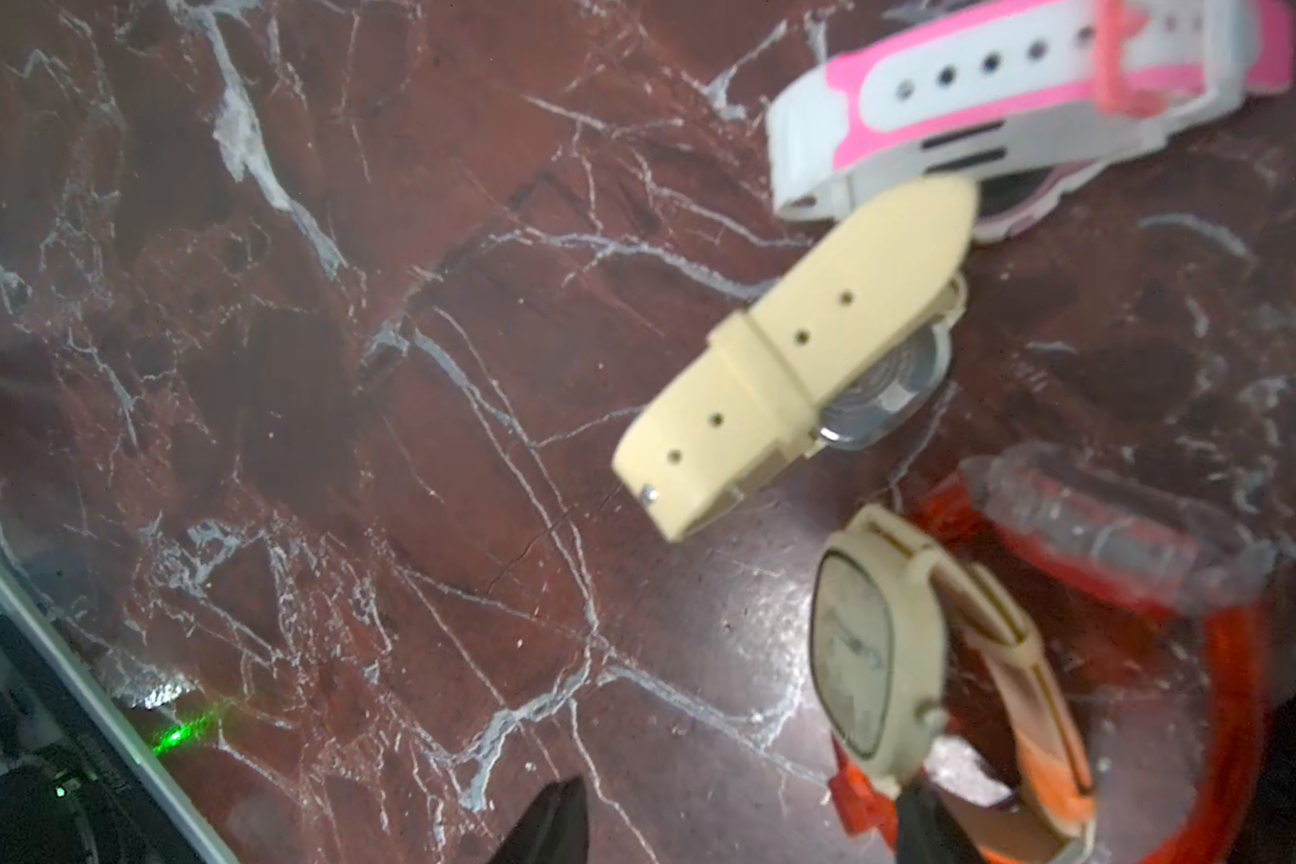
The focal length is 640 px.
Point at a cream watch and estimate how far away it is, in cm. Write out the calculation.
Position in the image: (825, 361)
Edge pixels: (646, 508), (969, 240)
Size in the image = sqrt((969 - 646)^2 + (508 - 240)^2) = 420 px
Real size: about 5.1 cm
Distance from the camera = focal length * real size / size in the image = 640 * 5.1 / 420 = 7.8 cm
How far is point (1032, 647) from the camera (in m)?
0.104
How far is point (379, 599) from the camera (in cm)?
20.3
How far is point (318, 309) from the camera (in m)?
0.193
